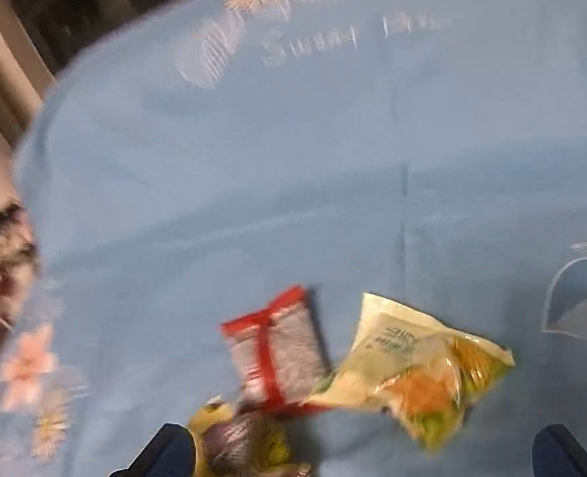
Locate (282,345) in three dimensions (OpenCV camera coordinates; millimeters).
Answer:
(-7, 62, 230)

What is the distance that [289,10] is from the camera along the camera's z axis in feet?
1.096

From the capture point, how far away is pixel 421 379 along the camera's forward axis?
162 millimetres

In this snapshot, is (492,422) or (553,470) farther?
(492,422)

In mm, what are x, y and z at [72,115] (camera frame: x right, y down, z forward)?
(-280, -163, 440)

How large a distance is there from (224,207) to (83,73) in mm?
289

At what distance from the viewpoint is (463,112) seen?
0.302 metres

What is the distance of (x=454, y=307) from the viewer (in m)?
0.214

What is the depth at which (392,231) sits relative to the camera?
274 mm

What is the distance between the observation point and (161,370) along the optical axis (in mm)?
270

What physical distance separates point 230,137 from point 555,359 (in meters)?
0.324

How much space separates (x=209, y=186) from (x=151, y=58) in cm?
16.5

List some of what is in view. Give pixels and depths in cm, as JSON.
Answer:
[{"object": "light blue flowered cloth", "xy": [434, 136], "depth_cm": 31.2}]

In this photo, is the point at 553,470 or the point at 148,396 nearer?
the point at 553,470

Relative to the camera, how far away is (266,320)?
246mm

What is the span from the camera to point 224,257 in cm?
32.5

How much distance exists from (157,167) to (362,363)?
31.8 cm

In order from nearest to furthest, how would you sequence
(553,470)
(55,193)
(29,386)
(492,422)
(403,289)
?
(553,470)
(492,422)
(403,289)
(29,386)
(55,193)
